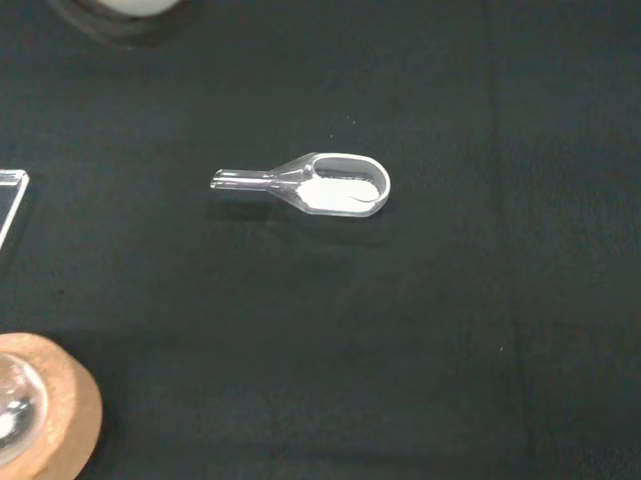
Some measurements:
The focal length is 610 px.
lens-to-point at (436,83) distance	40.6 centimeters
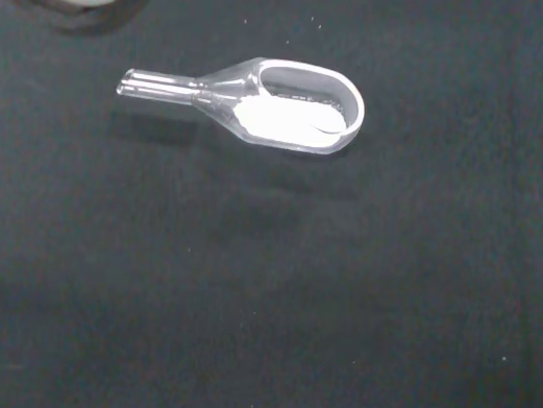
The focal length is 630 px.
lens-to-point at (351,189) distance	26.4 centimeters
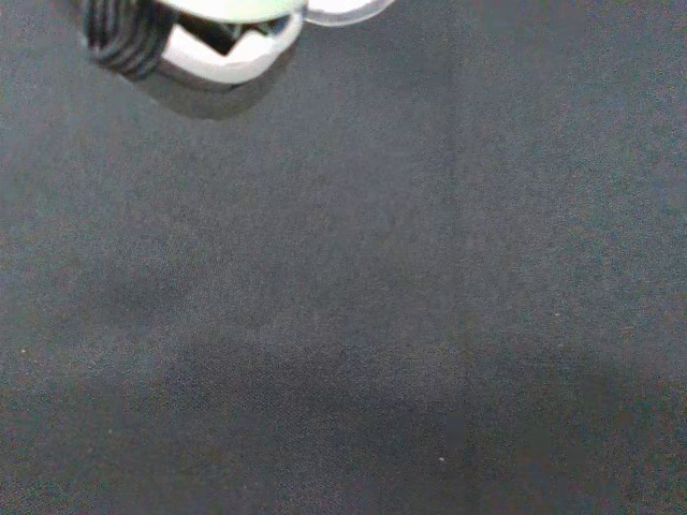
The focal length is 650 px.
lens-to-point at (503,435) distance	18.6 centimeters
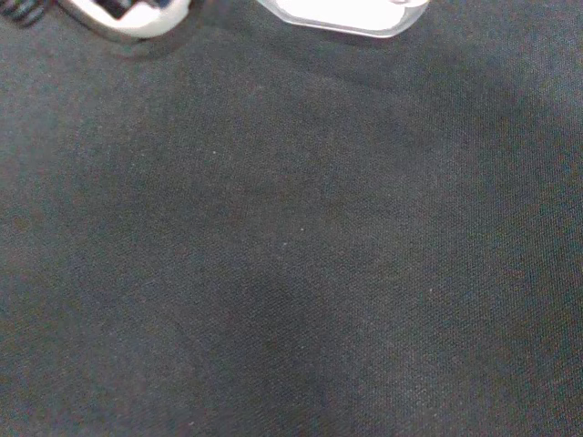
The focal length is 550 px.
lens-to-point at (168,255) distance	15.7 centimeters
